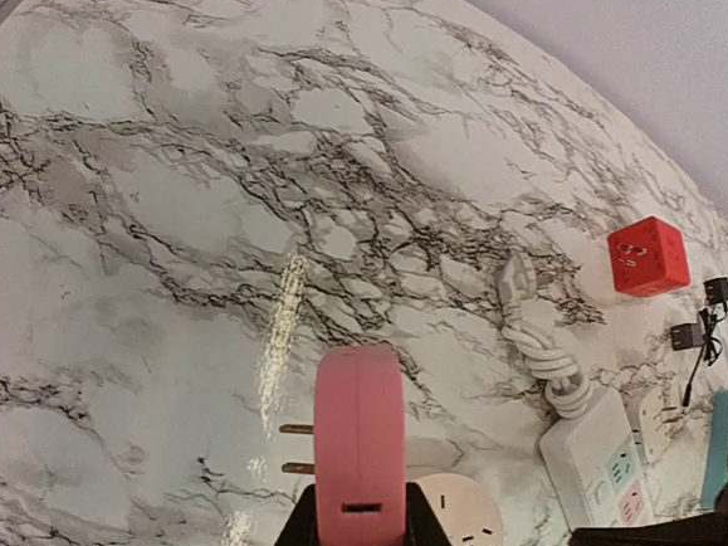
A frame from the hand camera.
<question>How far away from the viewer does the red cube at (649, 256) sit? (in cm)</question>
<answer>32.6 centimetres</answer>
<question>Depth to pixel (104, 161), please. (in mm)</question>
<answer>209 millimetres</answer>
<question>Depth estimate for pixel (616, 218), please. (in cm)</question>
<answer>39.5 centimetres</answer>
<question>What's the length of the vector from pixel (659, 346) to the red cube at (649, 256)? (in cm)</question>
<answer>12.0 centimetres</answer>
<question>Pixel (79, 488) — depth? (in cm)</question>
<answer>16.0 centimetres</answer>
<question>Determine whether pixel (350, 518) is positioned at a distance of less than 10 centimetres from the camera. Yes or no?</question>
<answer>yes</answer>
